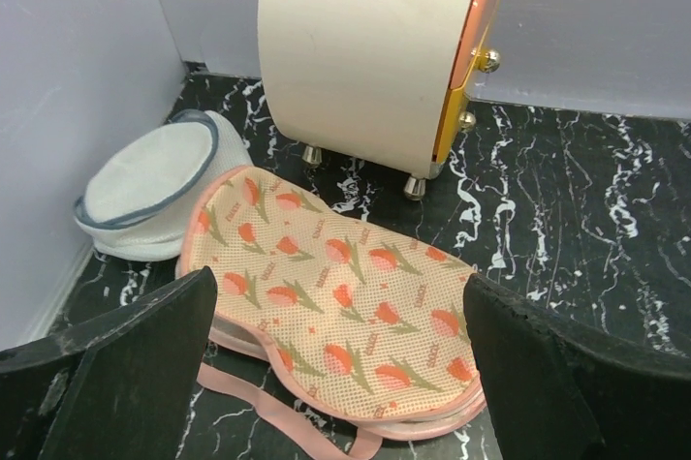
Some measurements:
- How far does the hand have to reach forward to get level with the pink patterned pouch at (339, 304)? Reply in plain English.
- The pink patterned pouch at (339, 304) lies ahead of the gripper tips, along the gripper axis, by 107 millimeters.
